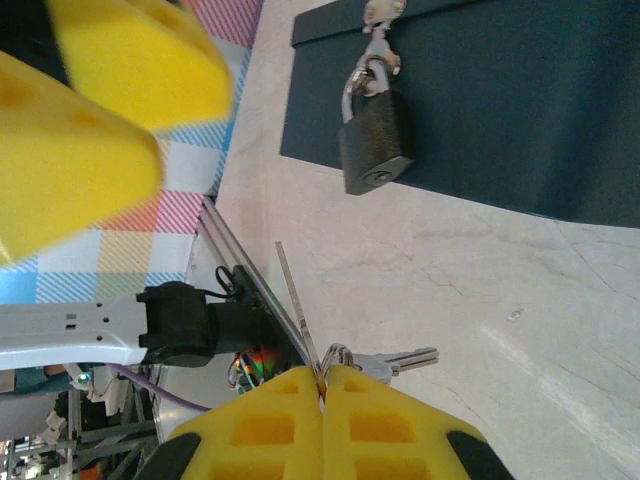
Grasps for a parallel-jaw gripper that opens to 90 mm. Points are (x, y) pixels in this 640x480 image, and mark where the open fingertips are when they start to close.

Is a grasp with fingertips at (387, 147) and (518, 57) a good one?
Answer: No

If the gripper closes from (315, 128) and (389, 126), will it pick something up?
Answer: No

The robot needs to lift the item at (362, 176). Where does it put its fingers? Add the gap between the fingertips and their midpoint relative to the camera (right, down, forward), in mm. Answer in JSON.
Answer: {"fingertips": [[339, 175], [434, 110]], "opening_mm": 53, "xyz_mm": [26, -37, 153]}

